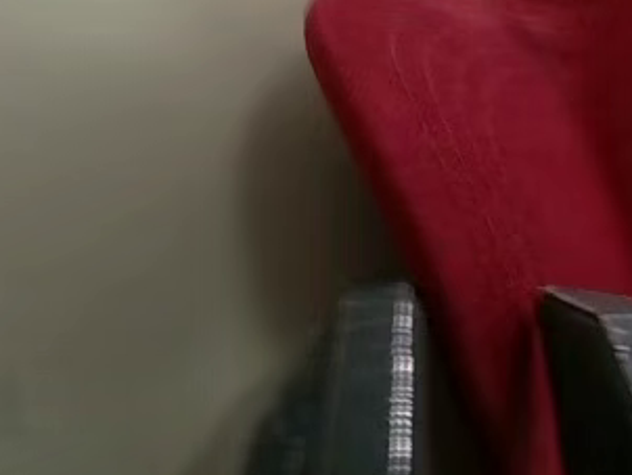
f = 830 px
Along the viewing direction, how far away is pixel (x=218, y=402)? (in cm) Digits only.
10.0

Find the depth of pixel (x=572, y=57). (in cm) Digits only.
17.9

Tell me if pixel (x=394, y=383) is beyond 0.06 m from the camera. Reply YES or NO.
YES

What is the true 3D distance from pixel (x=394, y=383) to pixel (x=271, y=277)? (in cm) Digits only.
3.6

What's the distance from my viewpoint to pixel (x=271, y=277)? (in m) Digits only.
0.110

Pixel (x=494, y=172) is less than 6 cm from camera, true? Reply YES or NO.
NO

